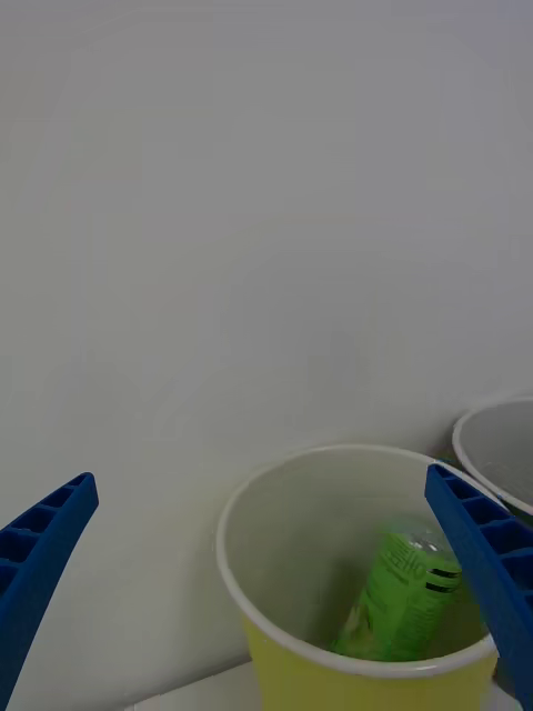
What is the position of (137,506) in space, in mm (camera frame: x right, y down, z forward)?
(-108, 125, 368)

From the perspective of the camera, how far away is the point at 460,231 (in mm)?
383

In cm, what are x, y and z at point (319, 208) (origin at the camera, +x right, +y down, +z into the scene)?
(4.1, -11.5, 33.4)

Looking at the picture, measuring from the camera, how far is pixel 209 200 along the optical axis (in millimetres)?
308

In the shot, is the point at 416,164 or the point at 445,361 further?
the point at 445,361

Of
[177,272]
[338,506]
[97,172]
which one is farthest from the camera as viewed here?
[338,506]

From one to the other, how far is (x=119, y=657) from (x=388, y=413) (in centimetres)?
34.7

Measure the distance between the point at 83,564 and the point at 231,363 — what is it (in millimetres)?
216

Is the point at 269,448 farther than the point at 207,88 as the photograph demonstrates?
Yes

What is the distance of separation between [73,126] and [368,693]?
367 millimetres

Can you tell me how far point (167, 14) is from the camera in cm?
26.8

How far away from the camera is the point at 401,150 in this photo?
0.342 metres

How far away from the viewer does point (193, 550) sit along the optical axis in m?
0.399

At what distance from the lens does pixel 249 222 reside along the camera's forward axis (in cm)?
32.2

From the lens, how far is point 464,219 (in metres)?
0.381

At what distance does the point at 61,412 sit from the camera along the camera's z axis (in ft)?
1.064

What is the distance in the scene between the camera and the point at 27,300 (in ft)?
0.960

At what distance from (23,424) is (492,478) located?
42.6cm

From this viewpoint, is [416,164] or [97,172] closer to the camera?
[97,172]

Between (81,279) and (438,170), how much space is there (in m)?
0.292

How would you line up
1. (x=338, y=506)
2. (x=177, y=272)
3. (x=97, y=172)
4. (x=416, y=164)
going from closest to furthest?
(x=97, y=172)
(x=177, y=272)
(x=416, y=164)
(x=338, y=506)

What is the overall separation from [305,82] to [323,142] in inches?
1.61

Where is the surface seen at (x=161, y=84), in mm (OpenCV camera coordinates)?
(-67, -175, 278)
